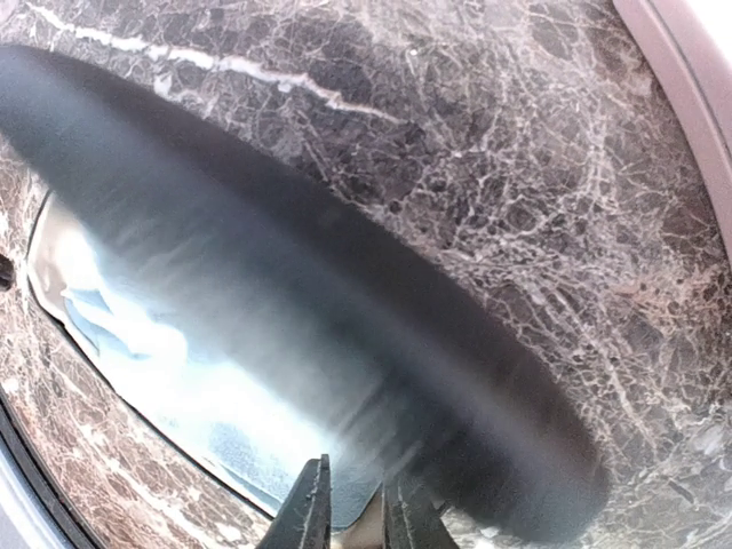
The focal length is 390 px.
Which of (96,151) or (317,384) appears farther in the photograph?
(96,151)

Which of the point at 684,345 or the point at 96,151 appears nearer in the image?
the point at 684,345

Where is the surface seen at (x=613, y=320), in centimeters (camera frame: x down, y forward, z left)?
(1.2, 8.8, -6.8)

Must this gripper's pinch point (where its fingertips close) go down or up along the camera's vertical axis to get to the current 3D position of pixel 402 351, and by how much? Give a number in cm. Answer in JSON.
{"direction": "up", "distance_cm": 3.2}

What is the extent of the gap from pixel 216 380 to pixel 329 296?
0.135ft

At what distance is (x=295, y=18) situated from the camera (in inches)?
4.18

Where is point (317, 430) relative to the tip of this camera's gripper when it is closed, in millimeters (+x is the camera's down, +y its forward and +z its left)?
(-10, 7, 11)

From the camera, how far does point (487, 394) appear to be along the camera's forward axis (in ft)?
0.312

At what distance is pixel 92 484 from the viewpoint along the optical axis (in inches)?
5.68

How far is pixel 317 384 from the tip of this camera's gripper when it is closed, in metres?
0.026

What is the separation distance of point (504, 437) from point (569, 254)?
0.051 metres

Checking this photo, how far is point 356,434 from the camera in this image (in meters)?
0.098

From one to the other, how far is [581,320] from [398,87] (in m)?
0.080

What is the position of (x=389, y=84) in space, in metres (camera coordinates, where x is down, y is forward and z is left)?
(-0.053, 0.100, -0.010)

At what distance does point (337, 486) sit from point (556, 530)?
70 mm

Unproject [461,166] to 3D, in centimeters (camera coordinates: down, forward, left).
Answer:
(-2.8, 9.7, -2.8)

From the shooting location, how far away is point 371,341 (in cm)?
10.0

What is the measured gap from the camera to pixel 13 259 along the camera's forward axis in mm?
152

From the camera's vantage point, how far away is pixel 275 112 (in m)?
0.109

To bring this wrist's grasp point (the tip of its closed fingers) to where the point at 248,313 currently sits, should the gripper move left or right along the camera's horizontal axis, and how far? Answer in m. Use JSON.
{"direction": "left", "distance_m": 0.030}

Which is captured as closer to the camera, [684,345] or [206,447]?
[684,345]

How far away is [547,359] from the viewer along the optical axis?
93 mm

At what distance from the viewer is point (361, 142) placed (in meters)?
0.103

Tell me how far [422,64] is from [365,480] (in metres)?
0.115

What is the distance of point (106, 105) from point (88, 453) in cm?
15.5
